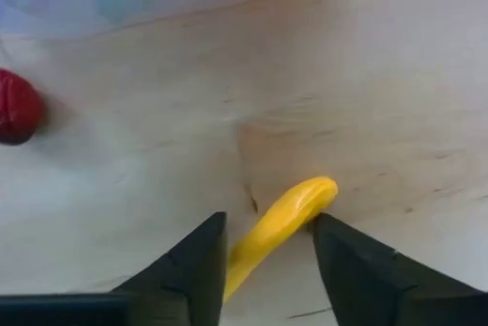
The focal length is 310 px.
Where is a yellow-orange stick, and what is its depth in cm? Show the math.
Pixel: (281, 224)
Edge pixels: (258, 219), (280, 243)
Size in the image = √((280 − 258)² + (243 − 219)²) = 33 px
Physical size ≈ 1.1 cm
Depth = focal length × physical size / size in the image = 310 × 1.1 / 33 = 10.3 cm
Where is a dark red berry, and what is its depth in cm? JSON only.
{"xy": [0, 104], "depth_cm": 9.2}
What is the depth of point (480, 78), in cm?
9.7
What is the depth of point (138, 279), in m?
0.06
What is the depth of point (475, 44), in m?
0.10
